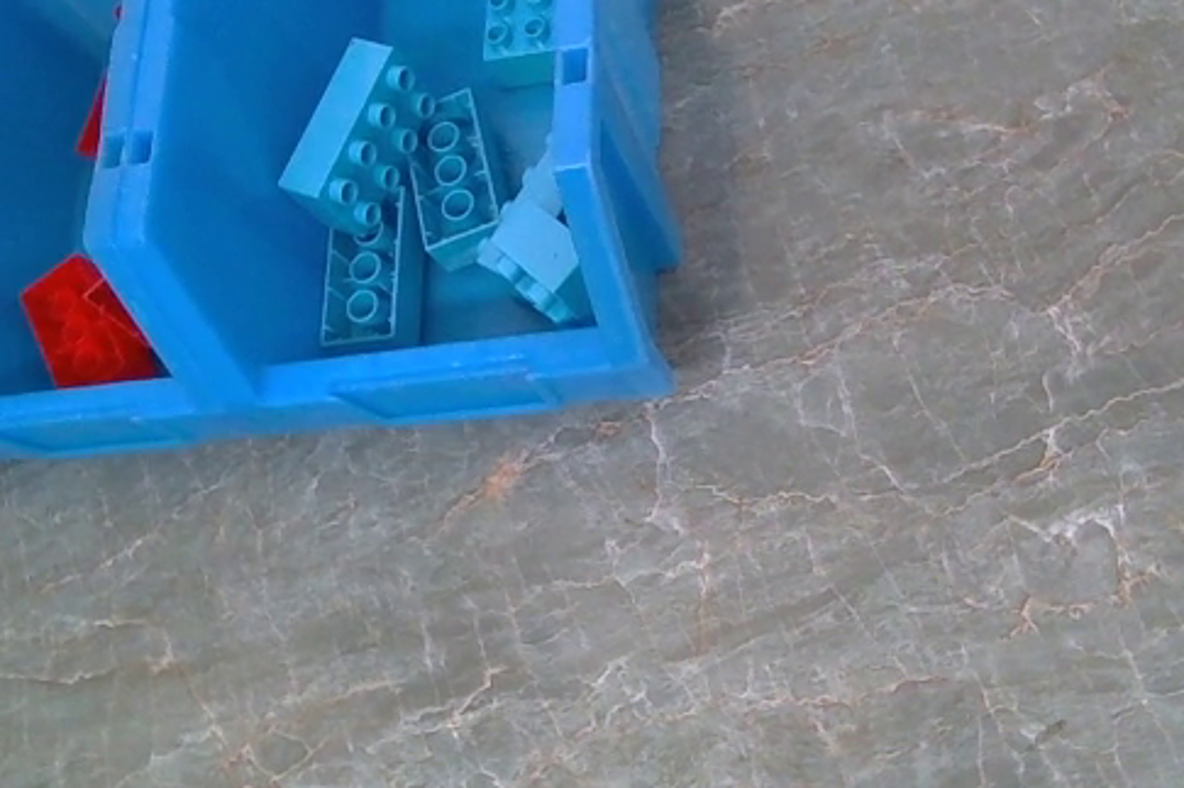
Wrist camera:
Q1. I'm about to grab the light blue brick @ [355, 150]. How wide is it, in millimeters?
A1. ~36 mm

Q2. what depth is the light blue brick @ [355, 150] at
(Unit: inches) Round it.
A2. ~13 in

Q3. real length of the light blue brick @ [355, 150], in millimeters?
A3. ~67 mm

